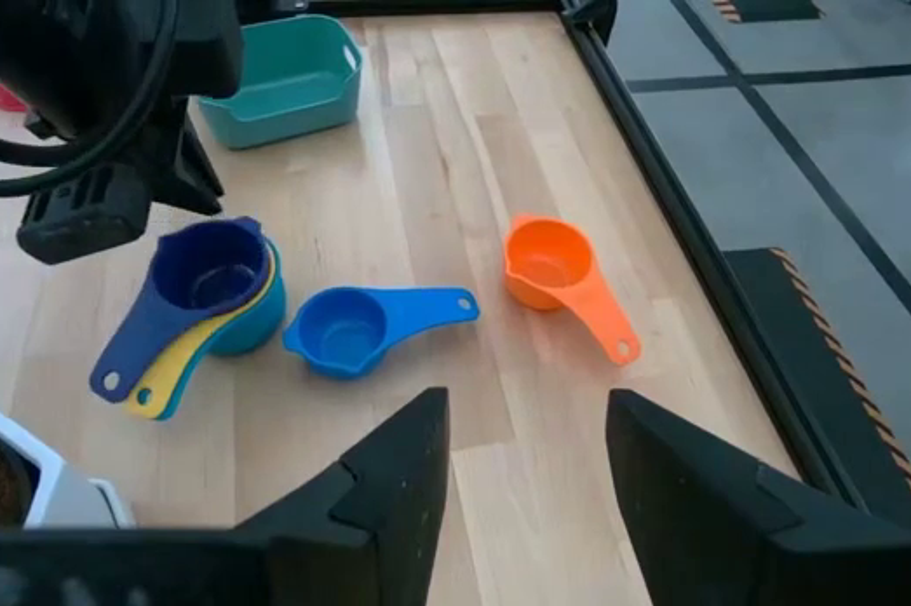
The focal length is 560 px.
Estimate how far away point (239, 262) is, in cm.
40.9
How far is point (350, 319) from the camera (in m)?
0.423
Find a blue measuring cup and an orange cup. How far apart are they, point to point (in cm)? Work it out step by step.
Blue measuring cup: at (208, 269), depth ~ 40.6 cm
Orange cup: at (553, 272), depth ~ 46.4 cm
Offset across the image ~ 25.9 cm
Depth offset = 46.4 - 40.6 = 5.8 cm
Straight-line distance = sqrt(offset across the image**2 + depth offset**2) = sqrt(25.9**2 + 5.8**2) = 26.5 cm
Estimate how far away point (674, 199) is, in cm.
51.6
